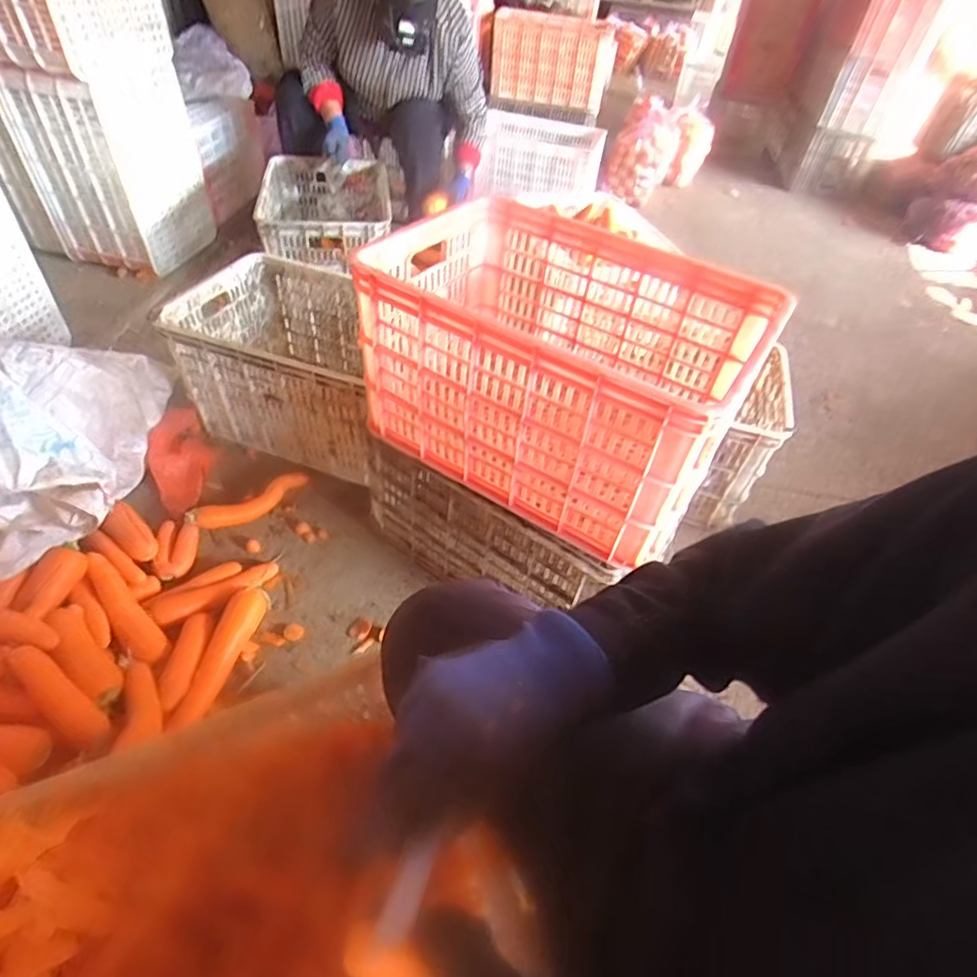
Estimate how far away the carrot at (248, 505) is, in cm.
112.8
